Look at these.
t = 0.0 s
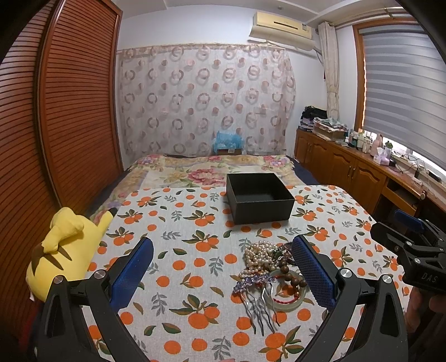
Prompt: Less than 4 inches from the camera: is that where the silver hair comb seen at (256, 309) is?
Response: Nope.

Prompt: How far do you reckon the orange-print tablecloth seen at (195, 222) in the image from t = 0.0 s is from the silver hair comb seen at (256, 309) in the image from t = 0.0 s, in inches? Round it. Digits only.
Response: 8

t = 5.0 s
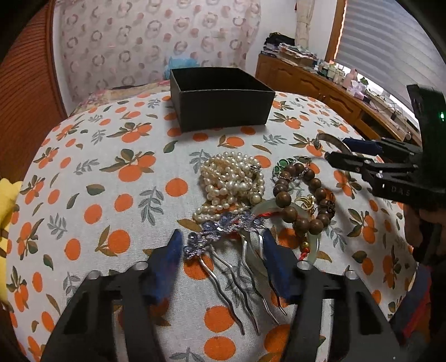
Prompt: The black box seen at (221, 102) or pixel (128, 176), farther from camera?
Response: black box seen at (221, 102)

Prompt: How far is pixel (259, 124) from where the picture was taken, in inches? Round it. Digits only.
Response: 9

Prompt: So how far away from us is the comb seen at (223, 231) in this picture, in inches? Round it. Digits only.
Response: 5

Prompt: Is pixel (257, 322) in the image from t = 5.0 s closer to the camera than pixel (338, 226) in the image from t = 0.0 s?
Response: Yep.

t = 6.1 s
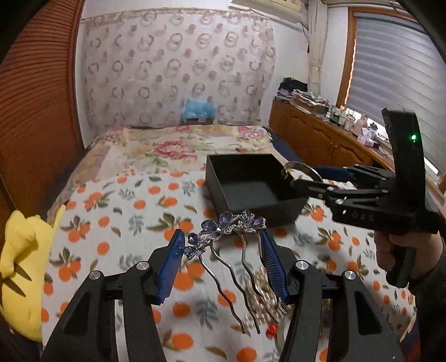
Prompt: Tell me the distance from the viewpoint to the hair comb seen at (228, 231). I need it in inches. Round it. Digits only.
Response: 5

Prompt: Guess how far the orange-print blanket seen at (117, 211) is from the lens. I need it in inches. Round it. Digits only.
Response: 9

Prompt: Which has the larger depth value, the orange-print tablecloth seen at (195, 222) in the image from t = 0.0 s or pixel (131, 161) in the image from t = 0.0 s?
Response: pixel (131, 161) in the image from t = 0.0 s

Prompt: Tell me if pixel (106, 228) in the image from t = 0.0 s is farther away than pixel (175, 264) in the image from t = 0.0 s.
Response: Yep.

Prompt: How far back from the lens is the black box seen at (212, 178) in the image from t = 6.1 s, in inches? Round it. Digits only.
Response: 10

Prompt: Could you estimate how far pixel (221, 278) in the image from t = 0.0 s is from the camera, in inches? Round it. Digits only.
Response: 9

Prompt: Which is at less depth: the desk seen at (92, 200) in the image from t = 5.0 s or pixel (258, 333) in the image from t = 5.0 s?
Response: pixel (258, 333) in the image from t = 5.0 s

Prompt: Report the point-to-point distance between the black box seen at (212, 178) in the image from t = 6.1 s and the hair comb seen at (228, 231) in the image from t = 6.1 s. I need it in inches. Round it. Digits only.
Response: 6

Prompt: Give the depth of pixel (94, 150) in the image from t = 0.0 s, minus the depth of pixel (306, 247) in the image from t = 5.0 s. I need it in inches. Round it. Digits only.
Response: 28

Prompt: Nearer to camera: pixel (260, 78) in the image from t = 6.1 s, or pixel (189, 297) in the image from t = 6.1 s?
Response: pixel (189, 297) in the image from t = 6.1 s

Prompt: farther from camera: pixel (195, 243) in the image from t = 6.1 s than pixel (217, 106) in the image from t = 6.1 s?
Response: Nope.

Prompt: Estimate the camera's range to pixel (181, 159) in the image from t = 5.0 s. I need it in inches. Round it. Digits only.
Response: 7

